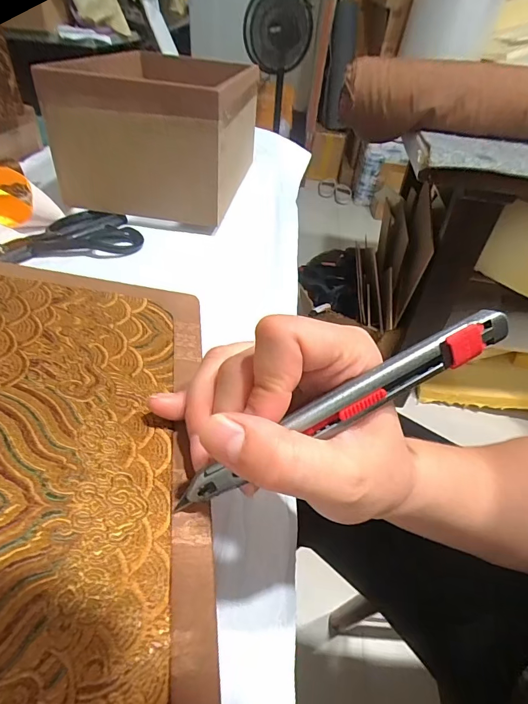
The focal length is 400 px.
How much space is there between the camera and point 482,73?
71.4 centimetres

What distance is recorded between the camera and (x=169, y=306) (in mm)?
232

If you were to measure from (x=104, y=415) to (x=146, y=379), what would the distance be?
2.7 centimetres

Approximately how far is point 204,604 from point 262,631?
0.101 meters

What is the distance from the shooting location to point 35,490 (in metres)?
0.137

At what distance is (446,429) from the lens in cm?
127.3

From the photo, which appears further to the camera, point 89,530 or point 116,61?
point 116,61

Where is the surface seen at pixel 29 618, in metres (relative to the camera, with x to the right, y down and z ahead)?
(-0.066, 0.075, 0.113)

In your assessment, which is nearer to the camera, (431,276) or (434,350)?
(434,350)

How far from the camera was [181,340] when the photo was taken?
215 mm

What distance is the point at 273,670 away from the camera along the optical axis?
0.203 metres

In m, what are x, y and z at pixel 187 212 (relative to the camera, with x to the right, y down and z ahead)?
(-0.081, -0.146, 0.420)

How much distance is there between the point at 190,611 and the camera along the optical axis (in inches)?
5.03

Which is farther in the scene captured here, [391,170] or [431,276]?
[391,170]

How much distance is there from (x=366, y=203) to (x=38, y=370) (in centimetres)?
242.6

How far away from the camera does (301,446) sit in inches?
5.35

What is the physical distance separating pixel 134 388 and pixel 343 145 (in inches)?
97.92

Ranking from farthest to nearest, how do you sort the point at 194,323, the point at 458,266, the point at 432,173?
the point at 458,266 > the point at 432,173 > the point at 194,323

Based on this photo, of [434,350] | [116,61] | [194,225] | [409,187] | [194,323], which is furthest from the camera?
[409,187]

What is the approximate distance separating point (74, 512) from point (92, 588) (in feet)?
0.085

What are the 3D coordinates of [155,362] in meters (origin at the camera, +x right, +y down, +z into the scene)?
(-0.053, 0.005, 0.195)

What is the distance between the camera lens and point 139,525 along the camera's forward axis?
0.140 m

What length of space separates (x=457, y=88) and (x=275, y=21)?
165.8cm
